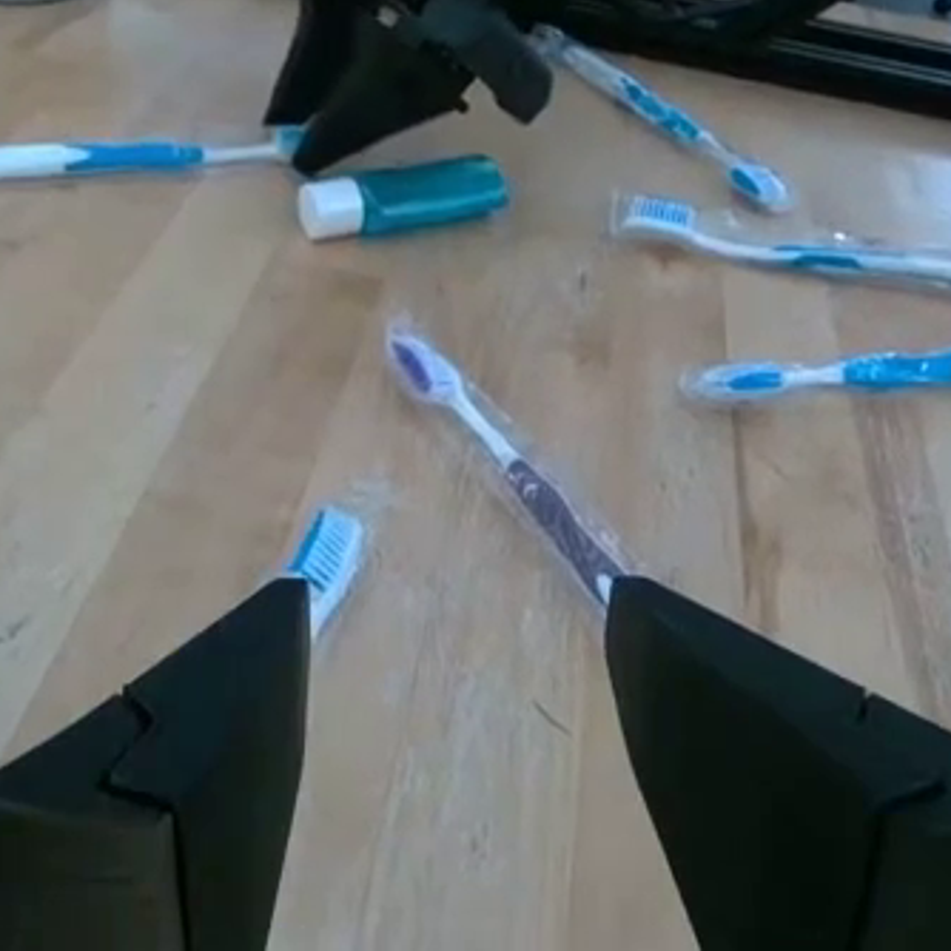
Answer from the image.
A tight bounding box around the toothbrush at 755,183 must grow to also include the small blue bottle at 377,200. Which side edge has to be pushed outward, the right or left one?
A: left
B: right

A: left

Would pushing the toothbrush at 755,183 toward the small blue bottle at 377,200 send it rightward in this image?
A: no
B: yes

A: no

